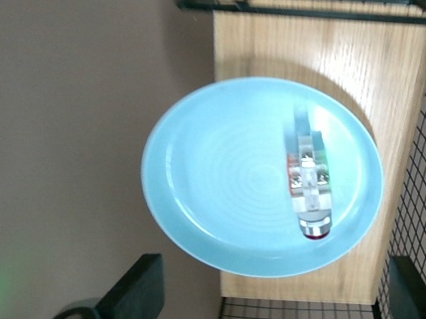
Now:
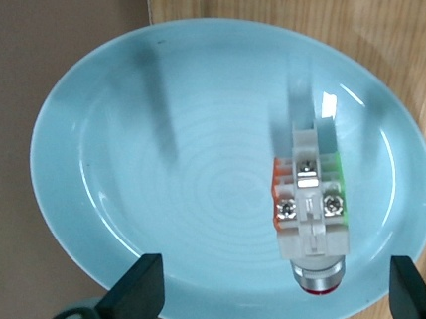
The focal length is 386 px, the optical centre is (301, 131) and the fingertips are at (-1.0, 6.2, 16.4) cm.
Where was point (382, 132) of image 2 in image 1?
[351, 138]
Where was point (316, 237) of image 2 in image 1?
[313, 197]
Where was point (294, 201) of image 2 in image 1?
[300, 176]
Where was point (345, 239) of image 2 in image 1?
[330, 198]
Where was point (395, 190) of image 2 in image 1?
[361, 174]
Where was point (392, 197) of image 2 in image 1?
[359, 179]
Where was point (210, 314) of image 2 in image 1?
[243, 264]
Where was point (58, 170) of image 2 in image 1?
[155, 168]
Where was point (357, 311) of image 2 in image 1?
[343, 255]
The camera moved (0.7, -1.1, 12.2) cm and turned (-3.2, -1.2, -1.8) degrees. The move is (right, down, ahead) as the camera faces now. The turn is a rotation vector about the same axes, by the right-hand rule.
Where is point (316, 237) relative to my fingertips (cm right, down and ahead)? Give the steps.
In image 1: (313, 197)
Lens distortion: small
Corrected for the turn = (313, 197) rotated by (3.2, 1.2, 1.8) degrees = (319, 176)
Disparity in y = 176 - 237 = -61 px
Pixels from centre = 176 - 131 = 45 px
Depth = (focal length · move down - pixels from centre · move ahead) / disparity = (386 · (-1.1) - 45 · 12.2) / (-61) = (-424.6 - 549) / (-61) = -973.6 / (-61) = 16.0 cm
Right of the camera = (x - centre x) · depth / focal length = (316 - 301) · 16.0 / 386 = 0.6 cm
Down from the camera = (y - centre y) · depth / focal length = (237 - 131) · 16.0 / 386 = 4.4 cm
Offset = (right, down, depth) - fingertips = (0.6, 4.4, 16.0) - (-1.0, 6.2, 16.4) = (1.6, -1.8, -0.4) cm
Between the fingers? no
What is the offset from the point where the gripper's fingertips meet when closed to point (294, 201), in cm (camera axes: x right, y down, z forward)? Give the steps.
In image 1: (300, 176)
Lens distortion: small
Corrected for the turn = (300, 176) rotated by (3.2, 1.2, 1.8) degrees = (307, 154)
Disparity in y = 154 - 201 = -47 px
Pixels from centre = 154 - 131 = 23 px
Depth = (focal length · move down - pixels from centre · move ahead) / disparity = (386 · (-1.1) - 23 · 12.2) / (-47) = (-424.6 - 280.6) / (-47) = -705.2 / (-47) = 15.0 cm
Right of the camera = (x - centre x) · depth / focal length = (294 - 301) · 15.0 / 386 = -0.3 cm
Down from the camera = (y - centre y) · depth / focal length = (201 - 131) · 15.0 / 386 = 2.7 cm
Offset = (right, down, depth) - fingertips = (-0.3, 2.7, 15.0) - (-1.0, 6.2, 16.4) = (0.7, -3.5, -1.4) cm
Between the fingers? no
